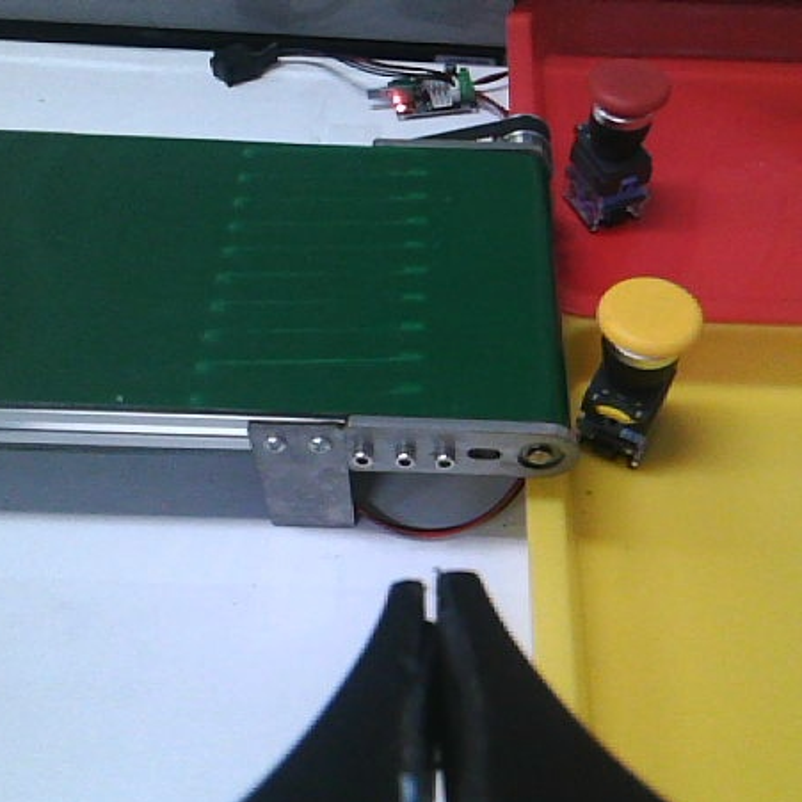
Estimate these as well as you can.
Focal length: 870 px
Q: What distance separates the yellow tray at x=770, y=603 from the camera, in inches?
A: 13.1 inches
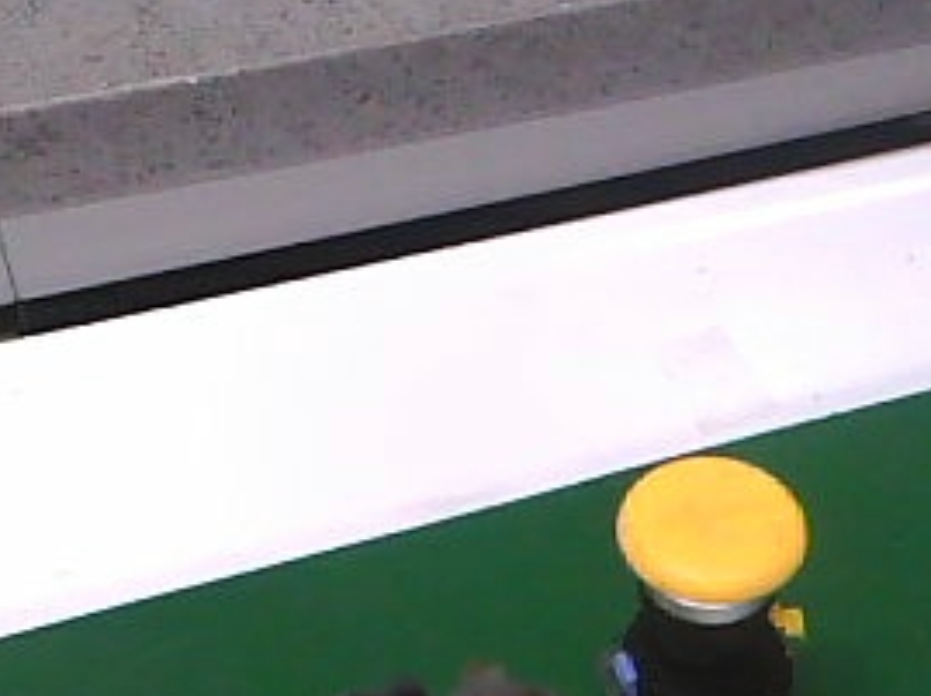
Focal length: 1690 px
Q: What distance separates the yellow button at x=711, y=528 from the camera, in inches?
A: 13.3 inches
